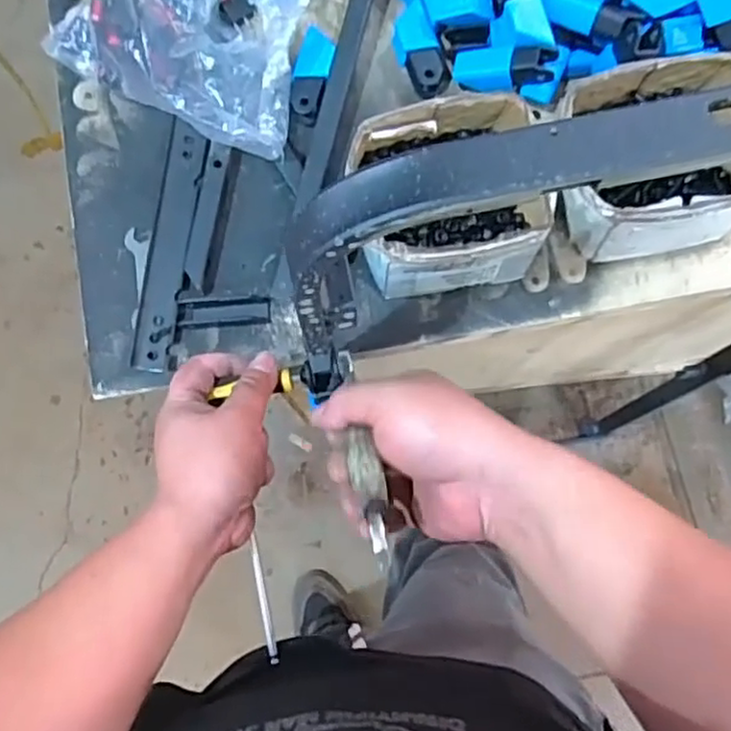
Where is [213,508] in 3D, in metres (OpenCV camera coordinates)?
(-0.091, 0.086, 0.403)

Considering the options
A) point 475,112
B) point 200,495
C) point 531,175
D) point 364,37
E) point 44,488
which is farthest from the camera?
point 44,488

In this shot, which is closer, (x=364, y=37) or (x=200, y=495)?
(x=200, y=495)

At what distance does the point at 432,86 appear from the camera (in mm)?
659

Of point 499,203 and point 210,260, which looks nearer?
point 499,203

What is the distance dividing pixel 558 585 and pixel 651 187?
40.4 cm

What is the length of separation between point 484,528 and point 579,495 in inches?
2.14

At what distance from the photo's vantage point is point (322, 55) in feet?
2.090

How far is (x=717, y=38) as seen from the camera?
638mm

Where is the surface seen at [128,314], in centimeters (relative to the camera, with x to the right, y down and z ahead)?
(-21.9, -4.7, 61.3)

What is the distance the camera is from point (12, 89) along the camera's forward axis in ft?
4.820

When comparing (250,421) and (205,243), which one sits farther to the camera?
(205,243)

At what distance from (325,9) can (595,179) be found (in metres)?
0.484

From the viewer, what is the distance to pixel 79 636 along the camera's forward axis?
13.51 inches

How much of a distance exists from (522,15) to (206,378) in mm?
428

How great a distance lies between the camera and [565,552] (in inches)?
13.61

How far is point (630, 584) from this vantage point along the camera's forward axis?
0.337 meters

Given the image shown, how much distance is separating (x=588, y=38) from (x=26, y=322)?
1208mm

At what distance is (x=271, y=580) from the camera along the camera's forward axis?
1.279m

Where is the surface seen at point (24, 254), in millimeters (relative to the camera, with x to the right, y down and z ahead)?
(-735, -240, 1414)

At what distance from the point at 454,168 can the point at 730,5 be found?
46.0 centimetres

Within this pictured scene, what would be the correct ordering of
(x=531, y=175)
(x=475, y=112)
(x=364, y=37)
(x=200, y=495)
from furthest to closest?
(x=364, y=37)
(x=475, y=112)
(x=200, y=495)
(x=531, y=175)

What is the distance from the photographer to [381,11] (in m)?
0.683
